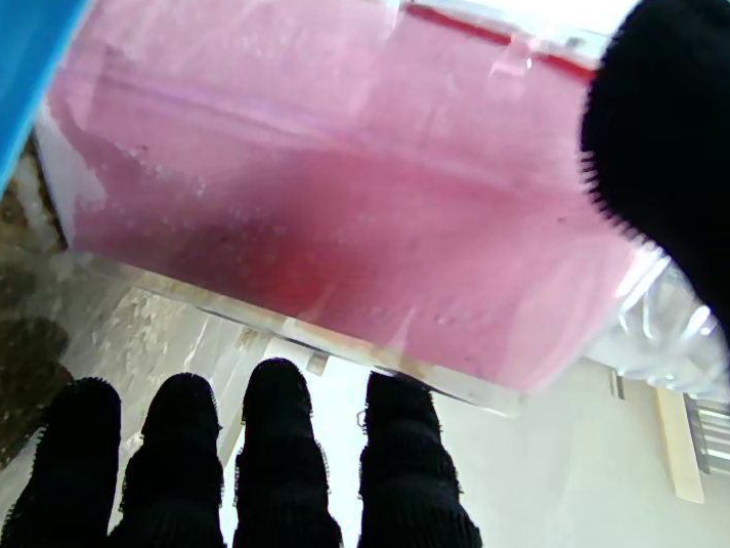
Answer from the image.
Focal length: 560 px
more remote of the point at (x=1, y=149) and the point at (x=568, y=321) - The point at (x=568, y=321).
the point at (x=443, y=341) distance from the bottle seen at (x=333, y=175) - 36 mm.
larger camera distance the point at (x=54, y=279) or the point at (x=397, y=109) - The point at (x=54, y=279).
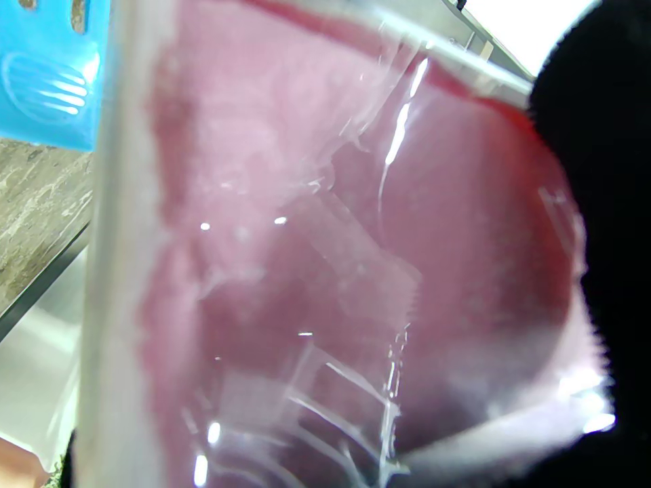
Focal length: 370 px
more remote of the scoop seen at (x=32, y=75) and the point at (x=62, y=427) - The point at (x=62, y=427).
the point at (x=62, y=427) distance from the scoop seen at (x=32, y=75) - 551 mm.
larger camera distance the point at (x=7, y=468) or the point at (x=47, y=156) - The point at (x=7, y=468).
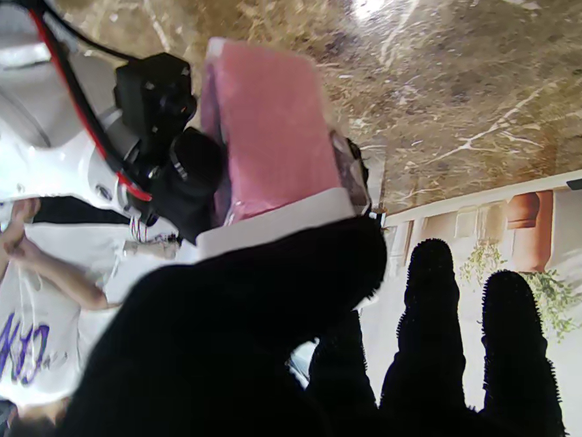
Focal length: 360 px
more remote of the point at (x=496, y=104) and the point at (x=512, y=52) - The point at (x=496, y=104).
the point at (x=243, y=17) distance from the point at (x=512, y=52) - 251 mm.
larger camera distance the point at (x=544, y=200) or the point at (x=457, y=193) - The point at (x=457, y=193).
